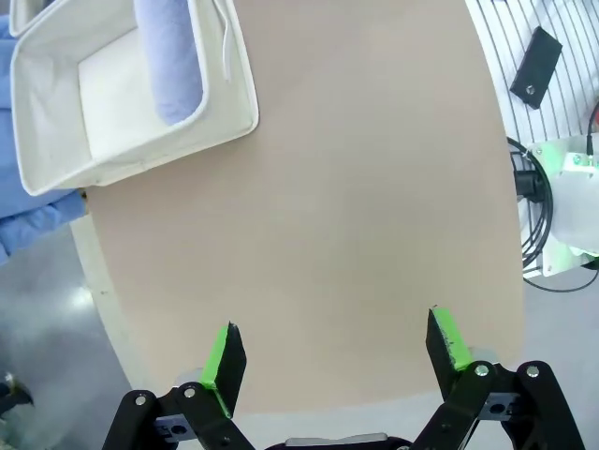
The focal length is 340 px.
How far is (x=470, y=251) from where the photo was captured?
1.270 ft

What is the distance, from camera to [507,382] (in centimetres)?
8.7

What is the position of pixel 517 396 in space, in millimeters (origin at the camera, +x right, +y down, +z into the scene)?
(69, 53, 82)

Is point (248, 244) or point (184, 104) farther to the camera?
point (248, 244)

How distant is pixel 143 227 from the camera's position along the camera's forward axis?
0.45 meters

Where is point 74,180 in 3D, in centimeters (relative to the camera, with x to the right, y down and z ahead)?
(-25.5, -5.5, 32.5)

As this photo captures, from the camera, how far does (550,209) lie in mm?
452

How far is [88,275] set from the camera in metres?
1.60

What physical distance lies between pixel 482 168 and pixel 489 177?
1.4 cm

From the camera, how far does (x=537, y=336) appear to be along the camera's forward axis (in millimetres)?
915

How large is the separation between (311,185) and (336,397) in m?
0.31

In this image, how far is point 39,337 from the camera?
6.029ft

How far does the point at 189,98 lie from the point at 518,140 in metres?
0.51

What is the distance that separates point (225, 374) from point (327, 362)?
368 mm

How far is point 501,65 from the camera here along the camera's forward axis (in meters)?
0.46

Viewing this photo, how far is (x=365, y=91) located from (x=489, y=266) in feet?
0.88

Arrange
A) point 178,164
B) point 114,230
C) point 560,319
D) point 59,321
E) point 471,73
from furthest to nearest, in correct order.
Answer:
1. point 59,321
2. point 560,319
3. point 114,230
4. point 178,164
5. point 471,73

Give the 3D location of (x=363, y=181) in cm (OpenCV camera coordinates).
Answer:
(7.7, -5.7, 39.3)

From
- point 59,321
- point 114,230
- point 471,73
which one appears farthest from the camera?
point 59,321

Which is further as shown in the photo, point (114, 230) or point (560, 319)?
point (560, 319)

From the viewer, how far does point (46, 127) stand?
0.36 m

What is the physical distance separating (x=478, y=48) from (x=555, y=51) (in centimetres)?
25.7
